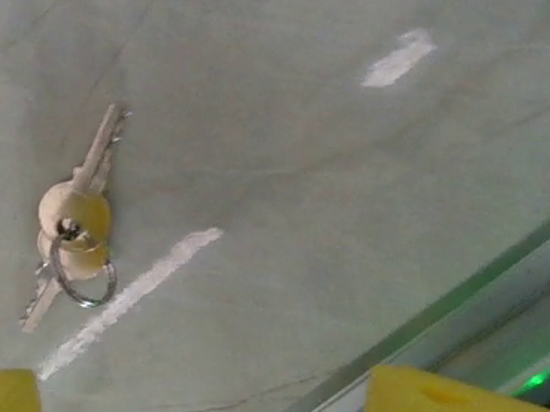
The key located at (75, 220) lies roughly 41 millimetres from the fingertips.
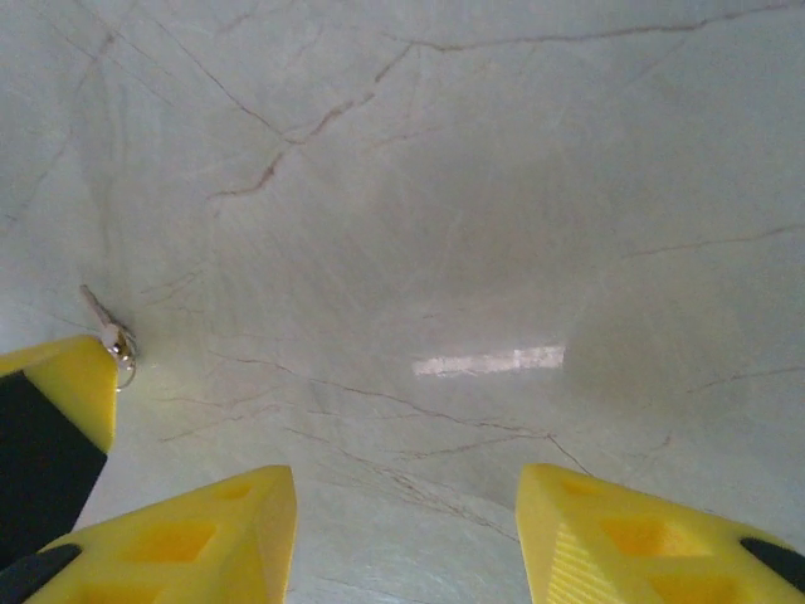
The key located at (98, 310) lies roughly 144 millimetres from the fingertips.
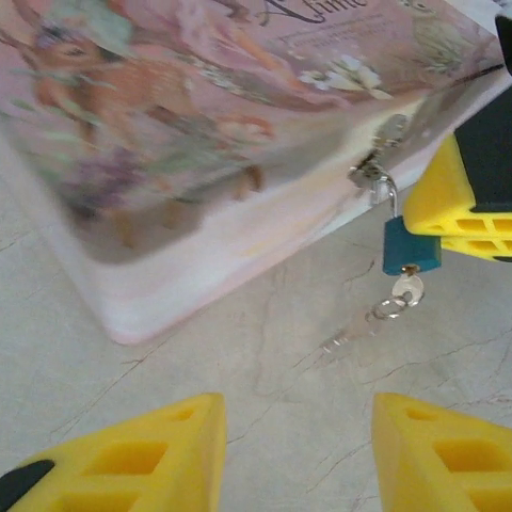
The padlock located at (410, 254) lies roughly 100 millimetres from the fingertips.
